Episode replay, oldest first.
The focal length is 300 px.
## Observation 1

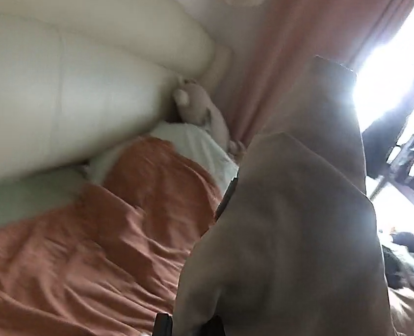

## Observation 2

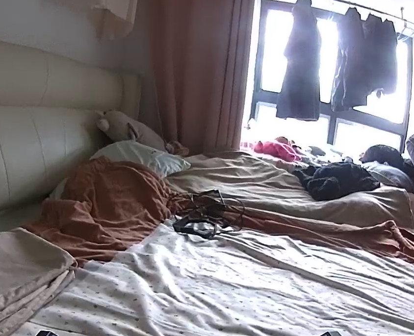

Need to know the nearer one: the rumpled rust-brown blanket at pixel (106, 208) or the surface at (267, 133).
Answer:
rumpled rust-brown blanket at pixel (106, 208)
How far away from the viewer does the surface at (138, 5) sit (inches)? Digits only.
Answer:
74.4
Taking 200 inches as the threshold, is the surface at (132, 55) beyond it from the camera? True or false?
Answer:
false
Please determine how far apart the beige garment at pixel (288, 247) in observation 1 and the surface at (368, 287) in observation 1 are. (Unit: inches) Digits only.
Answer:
1.9
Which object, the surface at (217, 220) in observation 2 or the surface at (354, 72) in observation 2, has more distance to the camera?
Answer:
surface at (354, 72) in observation 2
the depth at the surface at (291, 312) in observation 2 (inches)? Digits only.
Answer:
21.8
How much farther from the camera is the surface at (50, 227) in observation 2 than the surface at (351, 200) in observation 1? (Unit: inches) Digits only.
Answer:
27.4
